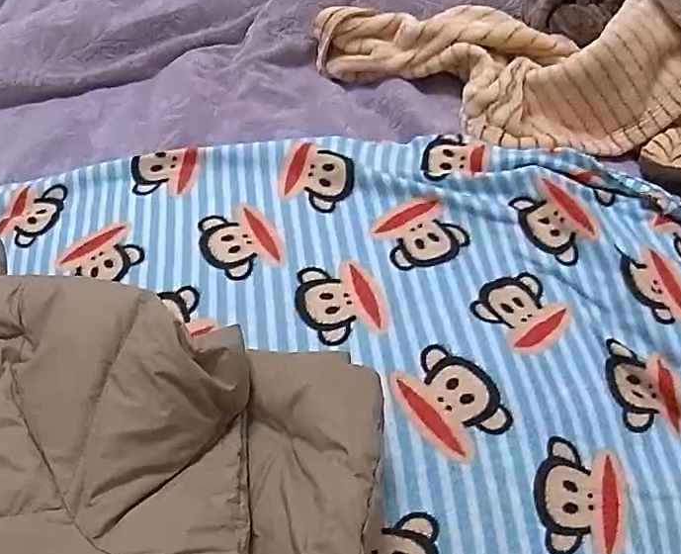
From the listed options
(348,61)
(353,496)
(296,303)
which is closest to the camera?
(353,496)

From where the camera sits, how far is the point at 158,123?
649mm

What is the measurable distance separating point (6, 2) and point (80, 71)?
489 mm

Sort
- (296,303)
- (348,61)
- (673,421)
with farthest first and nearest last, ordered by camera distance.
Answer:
1. (348,61)
2. (296,303)
3. (673,421)

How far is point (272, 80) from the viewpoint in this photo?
72.3 cm

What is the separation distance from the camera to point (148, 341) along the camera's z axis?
0.297 metres

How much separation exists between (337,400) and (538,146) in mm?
392

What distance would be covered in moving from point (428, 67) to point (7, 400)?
57.3 centimetres

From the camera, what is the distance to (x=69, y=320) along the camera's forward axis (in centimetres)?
30.9

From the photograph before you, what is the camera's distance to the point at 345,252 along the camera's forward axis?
0.528m

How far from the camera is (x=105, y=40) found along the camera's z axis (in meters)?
0.743

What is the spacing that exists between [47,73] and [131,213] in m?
0.339

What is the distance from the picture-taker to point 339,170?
581 mm

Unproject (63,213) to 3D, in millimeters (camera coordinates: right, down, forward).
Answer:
(-266, -73, 557)

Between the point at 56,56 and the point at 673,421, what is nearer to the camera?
the point at 673,421

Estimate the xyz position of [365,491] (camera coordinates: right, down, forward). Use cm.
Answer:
(1.4, 10.5, 29.0)

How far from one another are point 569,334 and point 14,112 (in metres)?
0.711

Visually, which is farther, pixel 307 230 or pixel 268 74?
pixel 268 74

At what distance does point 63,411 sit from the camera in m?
0.281

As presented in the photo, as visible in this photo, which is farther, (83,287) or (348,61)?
(348,61)

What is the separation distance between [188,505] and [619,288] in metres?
0.380

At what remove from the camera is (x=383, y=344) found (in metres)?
0.456

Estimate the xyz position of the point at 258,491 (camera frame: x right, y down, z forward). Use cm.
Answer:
(-4.1, 10.9, 29.5)
